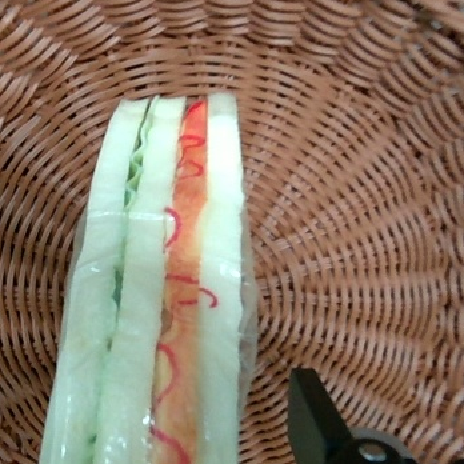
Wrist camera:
How much do I need to move up or down, in my own frame, to center the gripper on the basket located at (444, 150)? 0.069 meters up.
How far does the hand have to reach forward to get level with the basket located at (444, 150)? 0.055 meters.
